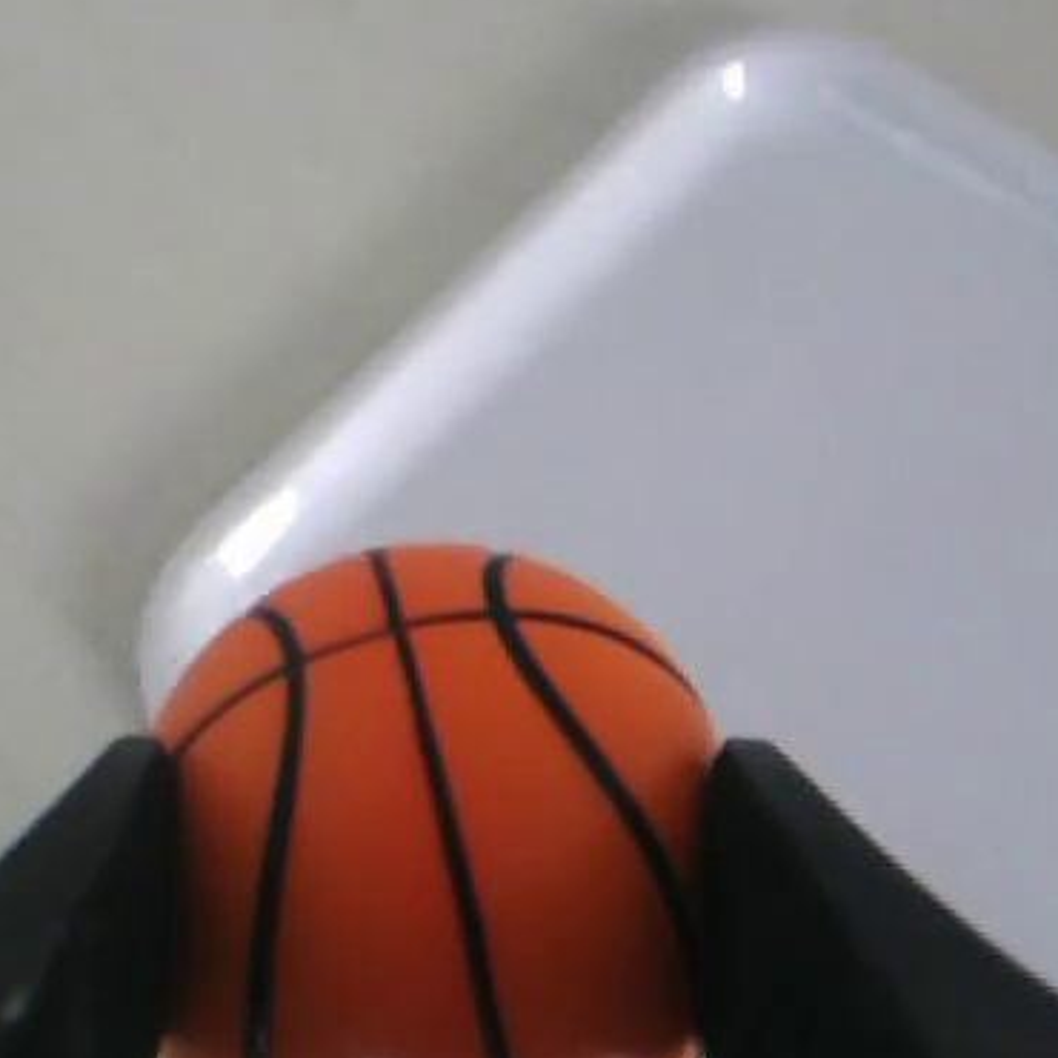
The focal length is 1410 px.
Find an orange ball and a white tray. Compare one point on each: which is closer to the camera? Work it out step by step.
Orange ball: at (430, 873), depth ~ 10.4 cm
White tray: at (967, 473), depth ~ 25.1 cm
Depths: 10.4 < 25.1
Answer: orange ball
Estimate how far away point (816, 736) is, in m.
0.237
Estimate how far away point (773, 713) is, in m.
0.239
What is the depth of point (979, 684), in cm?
23.7
